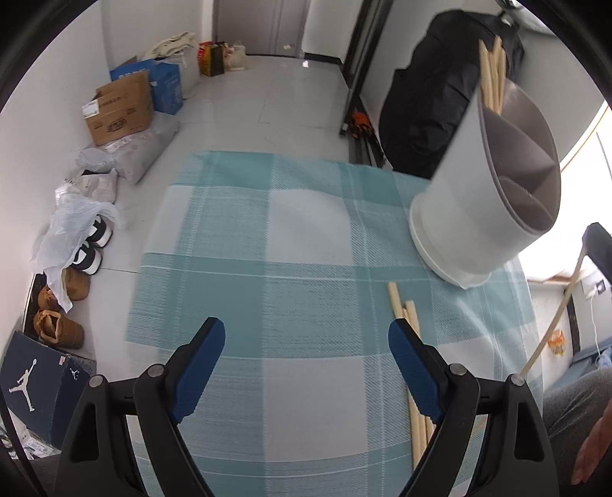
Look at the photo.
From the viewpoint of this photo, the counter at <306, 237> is 0.19 m away.
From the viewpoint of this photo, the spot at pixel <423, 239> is 0.19 m away.
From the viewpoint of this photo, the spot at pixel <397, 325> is 0.10 m away.
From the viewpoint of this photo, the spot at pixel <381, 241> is 0.20 m away.
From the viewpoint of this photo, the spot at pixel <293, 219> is 0.20 m away.
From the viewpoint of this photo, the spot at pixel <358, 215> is 0.21 m away.
